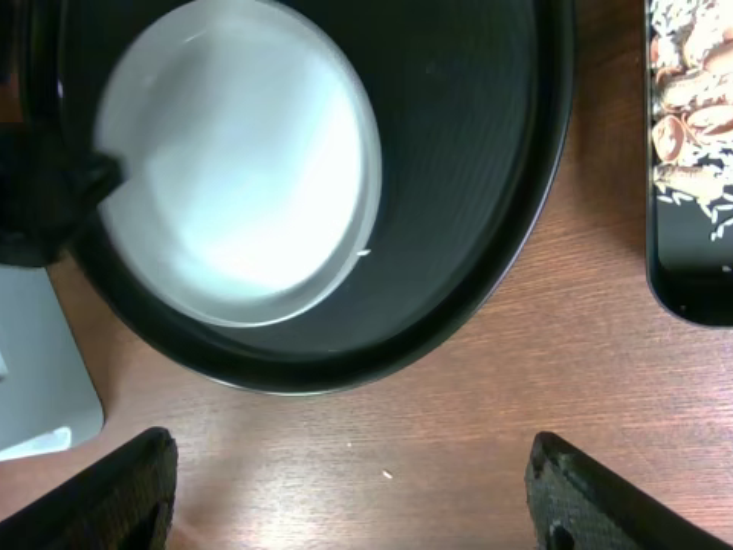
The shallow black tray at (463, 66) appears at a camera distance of 25 centimeters.
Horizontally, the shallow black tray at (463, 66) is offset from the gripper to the right.
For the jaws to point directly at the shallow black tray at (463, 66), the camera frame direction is up.
